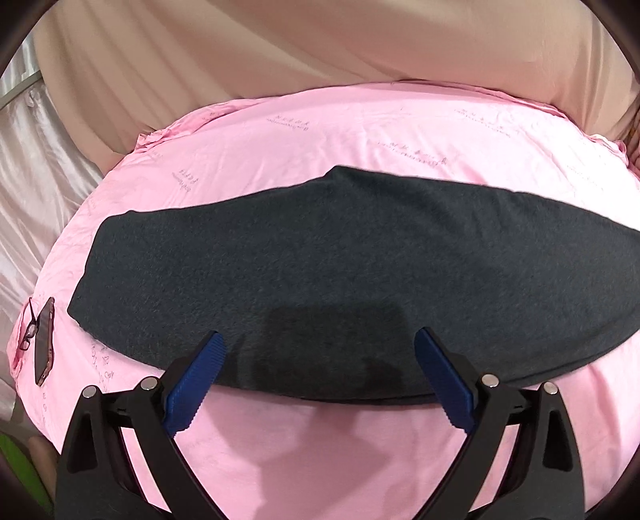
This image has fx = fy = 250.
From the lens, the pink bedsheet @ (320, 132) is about 34 centimetres away.
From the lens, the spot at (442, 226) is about 19 centimetres away.
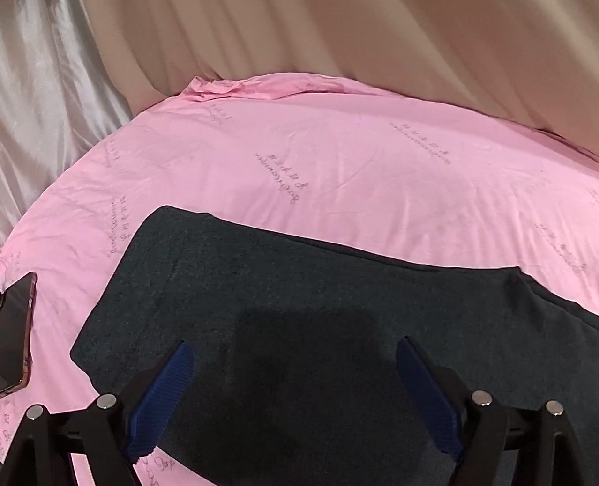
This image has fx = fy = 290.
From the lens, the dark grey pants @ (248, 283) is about 20 centimetres away.
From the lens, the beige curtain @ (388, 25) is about 31 centimetres away.
